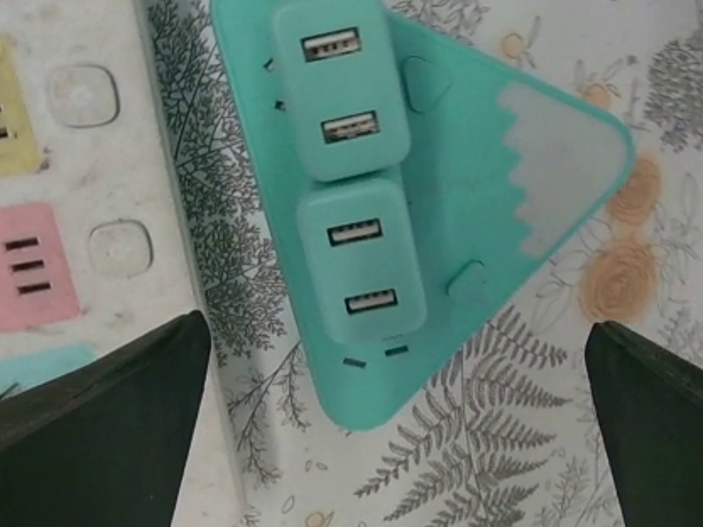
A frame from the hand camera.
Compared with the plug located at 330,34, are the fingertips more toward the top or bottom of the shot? Bottom
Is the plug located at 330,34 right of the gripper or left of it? Left
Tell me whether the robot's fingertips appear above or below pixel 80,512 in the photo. Above
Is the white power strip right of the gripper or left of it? Left
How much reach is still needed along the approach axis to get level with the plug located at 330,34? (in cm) 4.4cm
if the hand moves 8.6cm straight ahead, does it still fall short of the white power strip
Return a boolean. False
